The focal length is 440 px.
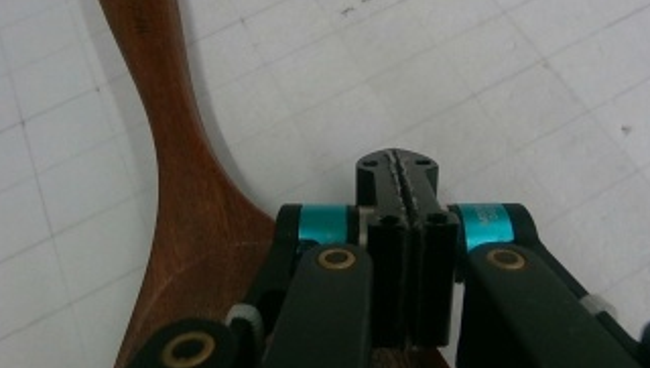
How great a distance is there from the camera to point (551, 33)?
12.5cm

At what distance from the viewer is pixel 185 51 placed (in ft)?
0.447

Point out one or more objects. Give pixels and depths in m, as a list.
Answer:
- spoon (171, 163): 0.102 m

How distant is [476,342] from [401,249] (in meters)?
0.018

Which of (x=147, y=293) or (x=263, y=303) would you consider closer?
(x=263, y=303)

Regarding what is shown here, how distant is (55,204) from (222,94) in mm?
54

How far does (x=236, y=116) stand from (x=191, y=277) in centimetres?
5.1

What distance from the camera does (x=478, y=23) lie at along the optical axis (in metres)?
0.129

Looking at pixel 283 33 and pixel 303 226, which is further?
pixel 283 33

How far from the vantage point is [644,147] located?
0.361ft

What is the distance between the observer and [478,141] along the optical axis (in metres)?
0.116

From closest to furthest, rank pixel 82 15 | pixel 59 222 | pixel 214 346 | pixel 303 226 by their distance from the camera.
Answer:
pixel 214 346 < pixel 303 226 < pixel 59 222 < pixel 82 15

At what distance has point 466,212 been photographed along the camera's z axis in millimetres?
76

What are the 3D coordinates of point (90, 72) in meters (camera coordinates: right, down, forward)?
(-0.072, -0.035, 0.139)

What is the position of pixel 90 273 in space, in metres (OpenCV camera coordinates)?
(-0.060, 0.023, 0.117)

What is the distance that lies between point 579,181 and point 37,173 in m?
0.148

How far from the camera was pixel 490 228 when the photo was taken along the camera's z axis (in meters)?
0.074

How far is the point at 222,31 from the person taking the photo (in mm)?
138
